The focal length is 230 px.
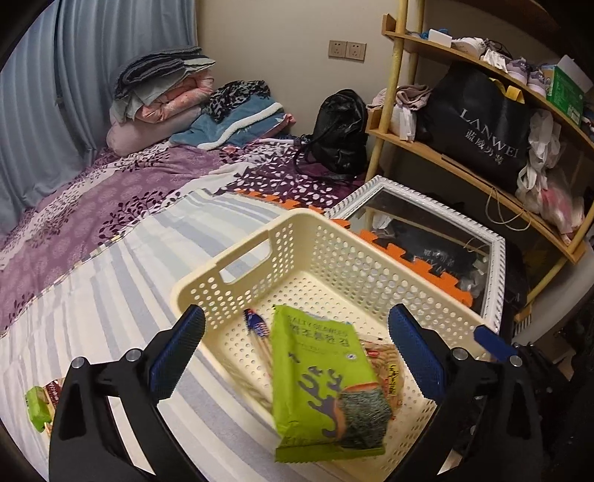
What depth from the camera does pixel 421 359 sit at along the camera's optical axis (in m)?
0.072

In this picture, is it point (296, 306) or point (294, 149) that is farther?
point (294, 149)

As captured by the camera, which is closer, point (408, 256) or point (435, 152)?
point (408, 256)

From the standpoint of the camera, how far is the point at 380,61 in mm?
630

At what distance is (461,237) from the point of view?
1.410ft

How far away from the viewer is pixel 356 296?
28.2 centimetres

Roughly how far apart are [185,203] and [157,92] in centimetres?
73.8

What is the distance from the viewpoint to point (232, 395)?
20.8cm

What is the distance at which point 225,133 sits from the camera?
0.937 metres

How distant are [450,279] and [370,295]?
19.9cm

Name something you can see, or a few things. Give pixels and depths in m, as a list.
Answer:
- bed [111, 282]: 0.322 m

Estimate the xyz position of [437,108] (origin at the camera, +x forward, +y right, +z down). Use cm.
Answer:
(44.6, 38.6, -36.4)

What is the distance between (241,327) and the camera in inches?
10.66

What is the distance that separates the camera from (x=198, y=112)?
1.022m

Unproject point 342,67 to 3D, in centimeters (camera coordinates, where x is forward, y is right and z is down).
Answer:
(73.8, 20.2, -74.2)

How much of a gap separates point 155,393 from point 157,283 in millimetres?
318

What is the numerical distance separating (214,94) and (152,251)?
1.014 meters

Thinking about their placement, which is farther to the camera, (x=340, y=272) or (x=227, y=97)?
(x=227, y=97)
